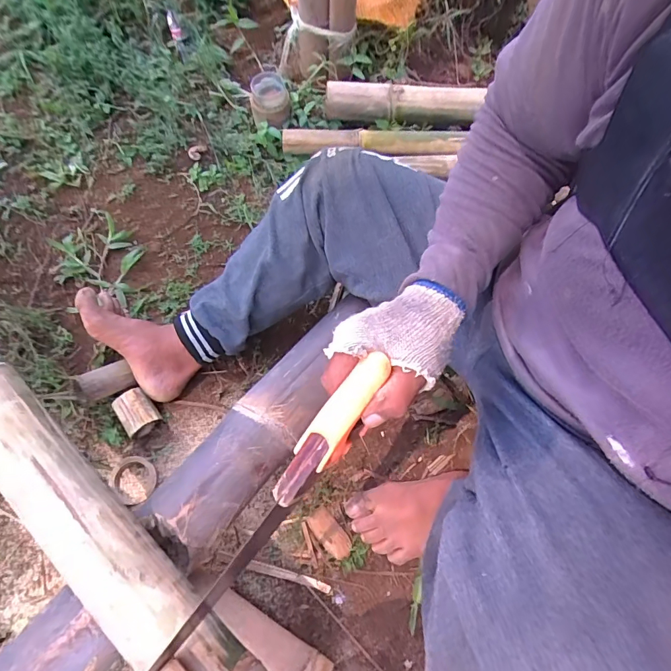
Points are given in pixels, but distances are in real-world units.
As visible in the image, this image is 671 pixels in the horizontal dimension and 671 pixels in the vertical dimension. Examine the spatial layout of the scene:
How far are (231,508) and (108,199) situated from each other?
2.261ft

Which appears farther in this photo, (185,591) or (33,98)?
(33,98)

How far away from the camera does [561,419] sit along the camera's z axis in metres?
0.332

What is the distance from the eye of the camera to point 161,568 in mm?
421

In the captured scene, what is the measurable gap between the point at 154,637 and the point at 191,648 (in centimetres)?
3.6

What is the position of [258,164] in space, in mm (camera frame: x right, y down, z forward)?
(-157, -350, 856)

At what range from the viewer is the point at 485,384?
1.372 feet

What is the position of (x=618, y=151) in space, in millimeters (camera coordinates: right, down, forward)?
(151, -98, 223)

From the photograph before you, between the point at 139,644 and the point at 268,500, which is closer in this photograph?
the point at 139,644

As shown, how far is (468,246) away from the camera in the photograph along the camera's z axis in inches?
13.78

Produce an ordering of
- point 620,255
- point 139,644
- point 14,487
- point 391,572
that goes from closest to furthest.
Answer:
point 620,255, point 139,644, point 14,487, point 391,572

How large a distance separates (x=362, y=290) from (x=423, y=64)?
0.717 metres

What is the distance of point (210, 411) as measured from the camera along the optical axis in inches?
26.33

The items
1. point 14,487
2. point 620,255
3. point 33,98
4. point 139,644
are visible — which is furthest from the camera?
point 33,98

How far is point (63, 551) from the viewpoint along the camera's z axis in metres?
0.417

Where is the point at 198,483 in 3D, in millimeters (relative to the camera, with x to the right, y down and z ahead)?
(-160, 173, 490)

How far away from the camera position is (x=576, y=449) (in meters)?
0.304

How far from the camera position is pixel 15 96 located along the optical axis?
36.63 inches

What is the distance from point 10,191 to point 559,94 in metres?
1.028

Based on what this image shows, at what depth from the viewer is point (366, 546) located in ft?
1.875

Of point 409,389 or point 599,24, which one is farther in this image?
point 409,389

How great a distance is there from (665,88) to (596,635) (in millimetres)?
252

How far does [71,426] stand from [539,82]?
736 millimetres
